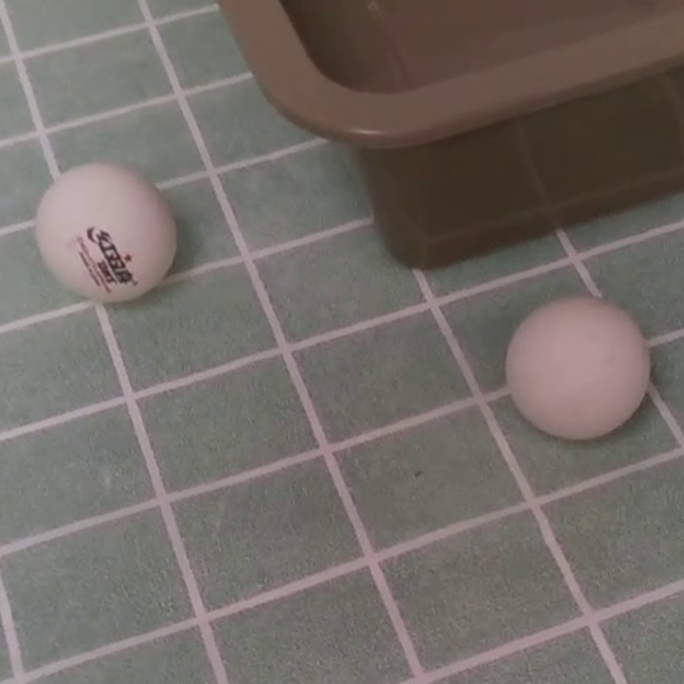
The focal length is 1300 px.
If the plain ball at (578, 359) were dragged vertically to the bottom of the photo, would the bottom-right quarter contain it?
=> Yes
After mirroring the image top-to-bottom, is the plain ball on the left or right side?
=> Right
